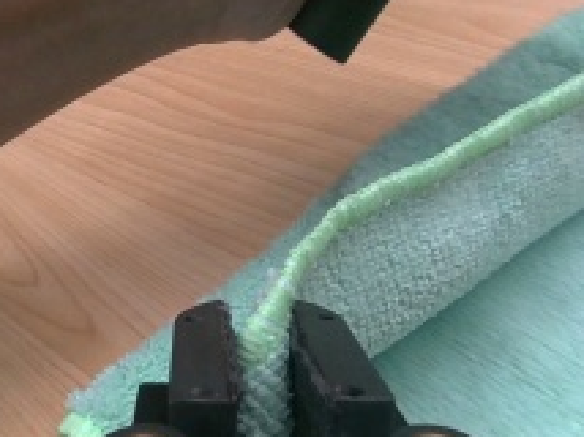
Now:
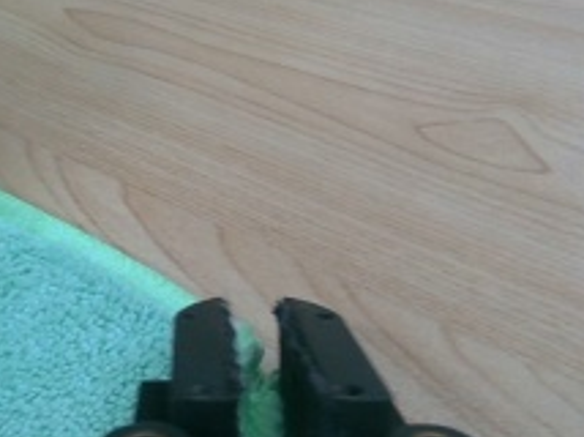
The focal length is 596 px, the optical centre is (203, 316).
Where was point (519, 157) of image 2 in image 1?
out of view
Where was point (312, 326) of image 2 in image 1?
on the gripper
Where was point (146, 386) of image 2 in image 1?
on the gripper
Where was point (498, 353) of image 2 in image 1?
out of view
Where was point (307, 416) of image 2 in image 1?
on the gripper
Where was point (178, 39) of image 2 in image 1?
out of view
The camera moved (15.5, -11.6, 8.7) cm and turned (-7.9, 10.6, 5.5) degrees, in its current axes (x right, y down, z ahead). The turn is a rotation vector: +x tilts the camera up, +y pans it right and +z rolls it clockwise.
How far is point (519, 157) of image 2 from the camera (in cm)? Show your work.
Match in image 1: out of view, so can't triangulate
Estimated depth: about 13.6 cm
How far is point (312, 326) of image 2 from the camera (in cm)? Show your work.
Match in image 1: it moves with the camera, so can't triangulate
Estimated depth: about 8.7 cm
